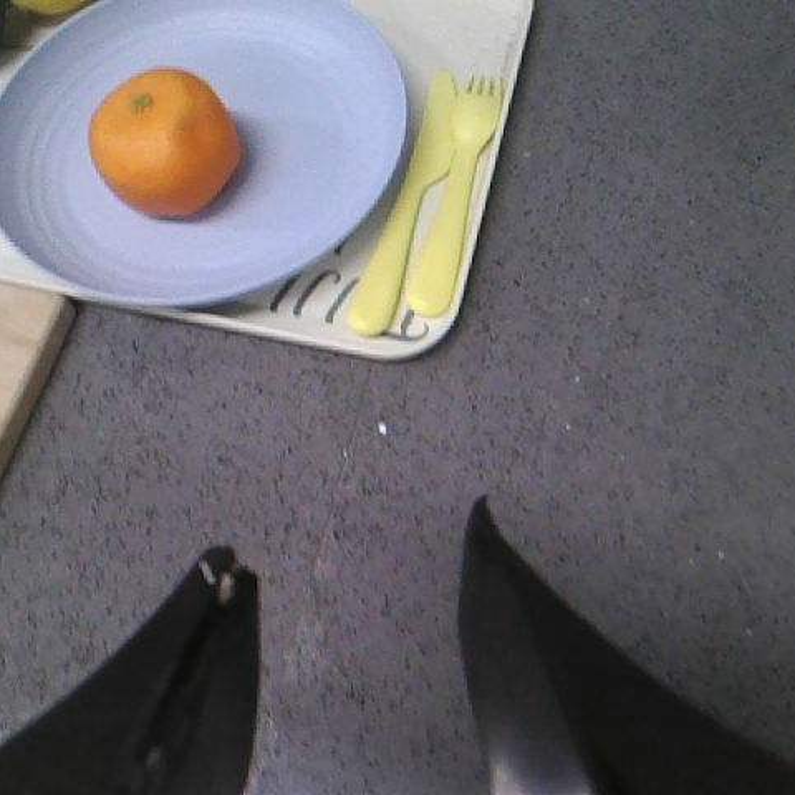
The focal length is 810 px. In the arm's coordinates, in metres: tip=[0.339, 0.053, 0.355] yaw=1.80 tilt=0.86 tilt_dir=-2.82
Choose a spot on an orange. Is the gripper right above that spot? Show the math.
Orange: pixel (164, 139)
Where the gripper would land: (423, 739)
Gap right in the picture ≈ -0.103 m
Gap up in the picture ≈ 0.253 m
Picture right, in the arm's axes = (cos(yaw), sin(yaw)) = (cos(1.80), sin(1.80)) = (-0.227, 0.974)
Picture up, in the arm's axes = (-sin(yaw), cos(yaw)) = (-0.974, -0.227)
Move = gap right × picture right + gap up × picture up = -0.103 × (-0.227, 0.974) + 0.253 × (-0.974, -0.227) = (-0.223, -0.158) m
Goal = tip + move = (0.339, 0.053) + (-0.223, -0.158) = (0.116, -0.105) m
Length of the move = √((-0.223)² + (-0.158)²) = 0.273 m
Lined up (within 0.02 m)? 0.273 ≥ 0.02, so no
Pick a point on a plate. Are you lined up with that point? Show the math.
Plate: pixel (303, 73)
Where the gripper would land: (423, 739)
Gap right in the picture ≈ -0.047 m
Gap up in the picture ≈ 0.350 m
Picture right, in the arm's axes = (cos(yaw), sin(yaw)) = (cos(1.80), sin(1.80)) = (-0.227, 0.974)
Picture up, in the arm's axes = (-sin(yaw), cos(yaw)) = (-0.974, -0.227)
Move = gap right × picture right + gap up × picture up = -0.047 × (-0.227, 0.974) + 0.350 × (-0.974, -0.227) = (-0.330, -0.125) m
Goal = tip + move = (0.339, 0.053) + (-0.330, -0.125) = (0.009, -0.072) m
Length of the move = √((-0.330)² + (-0.125)²) = 0.353 m
Lined up (within 0.02 m)? 0.353 ≥ 0.02, so no
